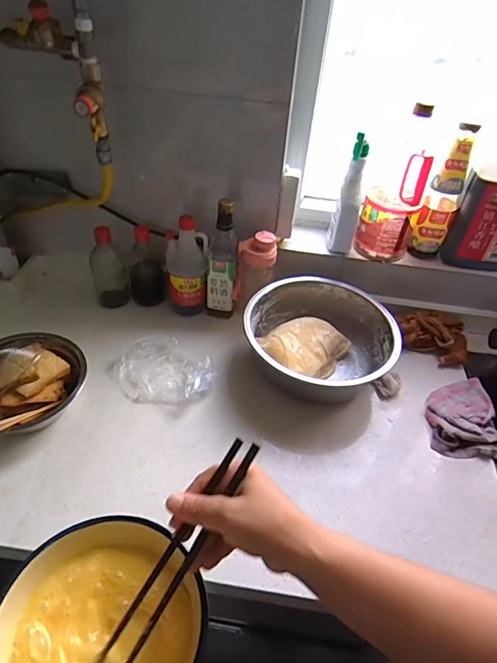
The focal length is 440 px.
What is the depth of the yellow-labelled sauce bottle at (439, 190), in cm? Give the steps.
Edges: (476, 124), (415, 256)
True size ≈ 29.7 cm
Apparent size = sqrt((476 - 415)^2 + (256 - 124)^2) = 145 px
Depth = focal length * true size / apparent size = 440 * 29.7 / 145 = 90.1 cm
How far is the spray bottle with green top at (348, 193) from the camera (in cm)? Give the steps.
Edges: (364, 133), (335, 254)
True size ≈ 25.5 cm
Apparent size = sqrt((364 - 335)^2 + (254 - 133)^2) = 124 px
Depth = focal length * true size / apparent size = 440 * 25.5 / 124 = 90.5 cm
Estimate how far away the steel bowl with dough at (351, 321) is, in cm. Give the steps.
Edges: (245, 335), (402, 335)
True size ≈ 31.8 cm
Apparent size = 402 - 245 = 157 px
Depth = focal length * true size / apparent size = 440 * 31.8 / 157 = 89.1 cm
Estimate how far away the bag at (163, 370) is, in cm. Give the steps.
Edges: (111, 366), (215, 373)
True size ≈ 20.2 cm
Apparent size = sqrt((215 - 111)^2 + (373 - 366)^2) = 104 px
Depth = focal length * true size / apparent size = 440 * 20.2 / 104 = 85.5 cm
